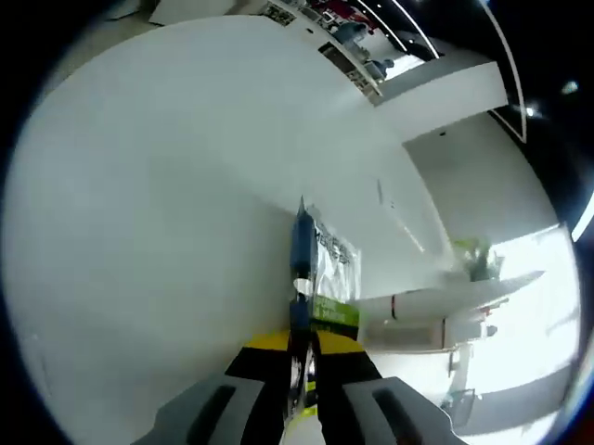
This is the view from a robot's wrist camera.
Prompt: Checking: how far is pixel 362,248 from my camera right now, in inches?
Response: 8.5 in

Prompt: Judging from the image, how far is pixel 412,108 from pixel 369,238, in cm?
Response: 246.2 cm

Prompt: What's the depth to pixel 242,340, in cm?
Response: 10.0 cm

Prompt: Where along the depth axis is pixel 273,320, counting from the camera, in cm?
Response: 11.8 cm

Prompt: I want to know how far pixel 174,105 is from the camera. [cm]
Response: 9.5 cm

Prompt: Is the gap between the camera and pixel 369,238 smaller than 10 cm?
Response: nope

